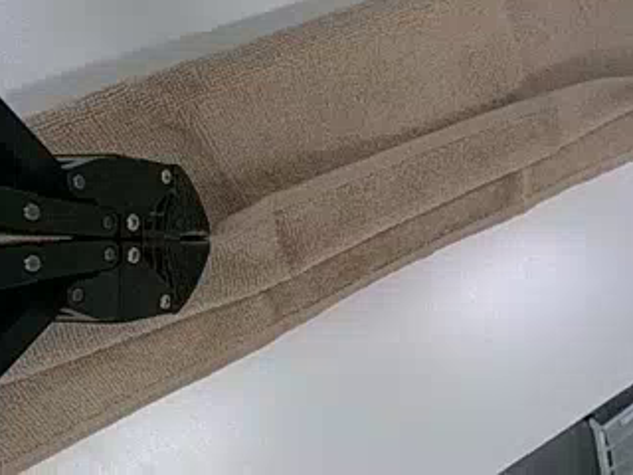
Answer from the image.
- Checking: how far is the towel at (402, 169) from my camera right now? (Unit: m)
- Its depth is about 0.250 metres.
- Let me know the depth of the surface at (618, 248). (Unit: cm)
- 34.4 centimetres from the camera.
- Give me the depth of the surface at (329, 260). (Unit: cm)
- I'd estimate 25.8 centimetres.
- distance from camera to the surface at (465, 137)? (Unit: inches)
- 10.1 inches or so.
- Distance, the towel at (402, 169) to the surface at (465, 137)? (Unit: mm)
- Approximately 47 millimetres.
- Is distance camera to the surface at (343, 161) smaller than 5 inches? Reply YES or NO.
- NO
